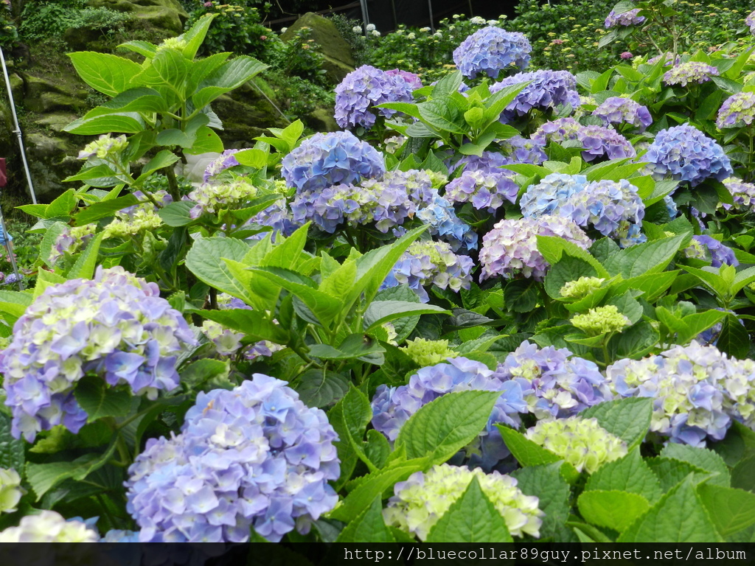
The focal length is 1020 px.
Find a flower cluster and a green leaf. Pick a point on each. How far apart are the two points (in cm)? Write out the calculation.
Flower cluster: pixel (237, 469), depth ≈ 80.7 cm
Green leaf: pixel (446, 424), depth ≈ 96.0 cm
Offset across the image ≈ 17.7 cm
Depth offset = 96.0 − 80.7 = 15.3 cm
Total distance = √(offset across the image² + depth offset²) = √(17.7² + 15.3²) = 23.4 cm
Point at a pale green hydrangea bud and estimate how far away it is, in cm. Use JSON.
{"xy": [449, 488], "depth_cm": 86.7}
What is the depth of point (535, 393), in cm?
104.7
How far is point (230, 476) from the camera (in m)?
0.80
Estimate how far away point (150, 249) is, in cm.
134.1
